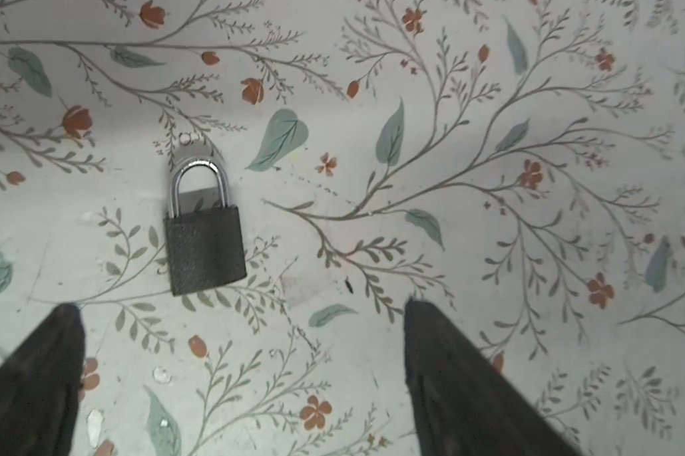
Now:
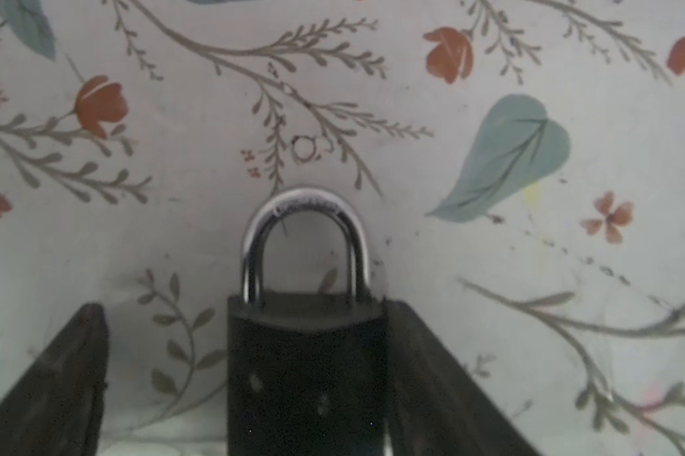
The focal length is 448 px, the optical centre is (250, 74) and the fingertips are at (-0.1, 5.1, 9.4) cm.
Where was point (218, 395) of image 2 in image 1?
[144, 270]
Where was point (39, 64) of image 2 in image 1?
[42, 100]
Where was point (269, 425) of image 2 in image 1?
[192, 269]
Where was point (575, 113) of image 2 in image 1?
[309, 116]
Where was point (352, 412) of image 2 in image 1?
[233, 253]
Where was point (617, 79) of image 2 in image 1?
[326, 100]
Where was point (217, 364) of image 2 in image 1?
[142, 255]
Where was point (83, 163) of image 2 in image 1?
[67, 152]
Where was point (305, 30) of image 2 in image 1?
[184, 80]
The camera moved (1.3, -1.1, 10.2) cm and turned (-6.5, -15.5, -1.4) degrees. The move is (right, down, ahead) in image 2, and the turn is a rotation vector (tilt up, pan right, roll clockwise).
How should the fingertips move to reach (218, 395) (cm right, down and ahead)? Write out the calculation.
Same point in image 1: (144, 270)
Lens distortion: small
With the camera's turn undone = (144, 270) rotated by (6.5, 15.5, 1.4) degrees = (265, 207)
Disparity in y = 207 - 395 = -188 px
Pixels from centre = 207 - 74 = 133 px
Depth = (focal length × move down - pixels from centre × move ahead) / disparity = (448 × (-1.1) - 133 × 10.2) / (-188) = (-492.8 - 1356.6) / (-188) = -1849.4 / (-188) = 9.8 cm
Right of the camera ≈ -0.7 cm
Down from the camera ≈ 6.6 cm
From the fingertips = (right, down, depth) - fingertips = (-0.7, 6.6, 9.8) - (-0.1, 5.1, 9.4) = (-0.6, 1.5, 0.4) cm
Would the fingertips close on that exact spot? maybe
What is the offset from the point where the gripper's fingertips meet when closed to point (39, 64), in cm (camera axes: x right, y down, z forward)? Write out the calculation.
Same point in image 1: (42, 100)
Lens distortion: small
With the camera's turn undone = (42, 100) rotated by (6.5, 15.5, 1.4) degrees = (176, 46)
Disparity in x = 176 - 39 = 137 px
Pixels from centre = 176 - 250 = -74 px
Depth = (focal length × move right - pixels from centre × move ahead) / disparity = (448 × 1.3 - (-74) × 10.2) / 137 = (582.4 - (-754.8)) / 137 = 1337.2 / 137 = 9.8 cm
Right of the camera = (x - centre x) × depth / focal length = (39 - 250) × 9.8 / 448 = -4.6 cm
Down from the camera = (y - centre y) × depth / focal length = (64 - 74) × 9.8 / 448 = -0.2 cm
From the fingertips = (right, down, depth) - fingertips = (-4.6, -0.2, 9.8) - (-0.1, 5.1, 9.4) = (-4.5, -5.3, 0.4) cm
Would the fingertips close on that exact spot? no
